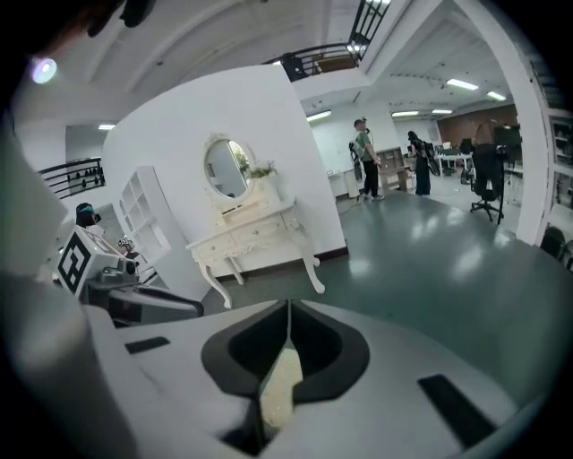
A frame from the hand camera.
(1) Find a white partition. Give the pixel, then the depth in inches.
Solution: (171, 152), 40.7 in
(2) I need the actual distance from the spot at (317, 291) to the dressing table at (250, 236), not the on-screen one. [inches]
Solution: The distance from the spot at (317, 291) to the dressing table at (250, 236) is 27.1 in.
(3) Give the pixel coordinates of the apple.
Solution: I can't answer that: there isn't an apple in the photo.
